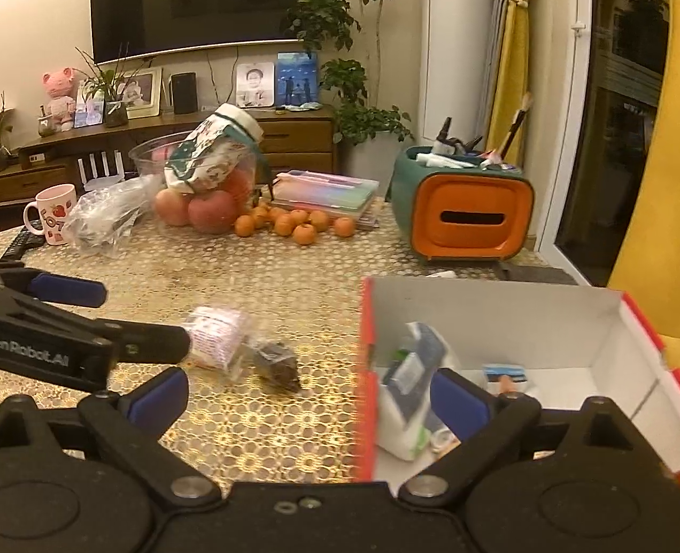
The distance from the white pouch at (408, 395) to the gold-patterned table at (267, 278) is 30.2 centimeters.
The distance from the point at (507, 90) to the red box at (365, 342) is 149.6 centimeters.
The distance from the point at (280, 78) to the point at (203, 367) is 183.9 centimeters.
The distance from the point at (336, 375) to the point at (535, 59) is 156.8 centimeters.
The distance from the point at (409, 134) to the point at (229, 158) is 133.7 centimeters.
